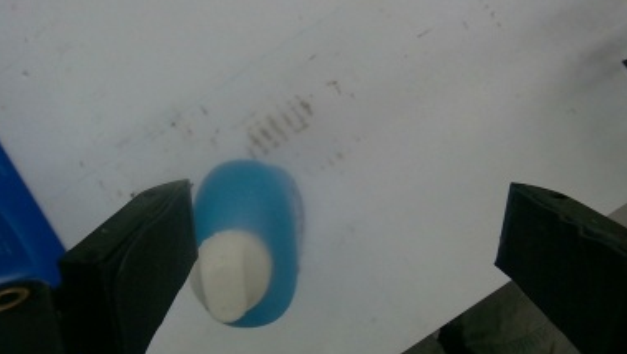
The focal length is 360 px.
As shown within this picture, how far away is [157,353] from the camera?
331 millimetres

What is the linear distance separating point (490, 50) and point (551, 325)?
326mm

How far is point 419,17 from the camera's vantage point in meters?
0.337

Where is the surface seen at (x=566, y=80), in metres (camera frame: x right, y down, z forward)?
(0.240, -0.092, 0.339)

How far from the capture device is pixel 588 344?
0.231ft

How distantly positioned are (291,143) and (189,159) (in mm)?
97

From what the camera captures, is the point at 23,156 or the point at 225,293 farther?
the point at 23,156

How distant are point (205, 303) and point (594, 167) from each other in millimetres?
370

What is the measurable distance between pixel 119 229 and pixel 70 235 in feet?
1.066

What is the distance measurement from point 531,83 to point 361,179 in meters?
0.186

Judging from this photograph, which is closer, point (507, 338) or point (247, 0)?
point (247, 0)

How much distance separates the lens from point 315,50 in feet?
1.100

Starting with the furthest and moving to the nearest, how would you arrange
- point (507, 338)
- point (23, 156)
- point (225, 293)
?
1. point (507, 338)
2. point (23, 156)
3. point (225, 293)

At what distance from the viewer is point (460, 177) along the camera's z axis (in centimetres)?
33.7

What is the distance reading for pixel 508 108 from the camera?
33.8 centimetres

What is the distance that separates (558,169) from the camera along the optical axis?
1.111 feet

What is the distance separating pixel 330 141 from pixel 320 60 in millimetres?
77

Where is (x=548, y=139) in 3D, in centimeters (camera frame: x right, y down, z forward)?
(22.2, -3.5, 33.9)

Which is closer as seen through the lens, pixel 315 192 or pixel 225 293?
pixel 225 293

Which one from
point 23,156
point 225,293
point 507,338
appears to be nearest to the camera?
point 225,293

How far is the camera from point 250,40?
33.5cm

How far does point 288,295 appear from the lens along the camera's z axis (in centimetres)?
17.9

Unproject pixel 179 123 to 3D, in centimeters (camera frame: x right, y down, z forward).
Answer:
(-12.5, -5.0, 33.3)
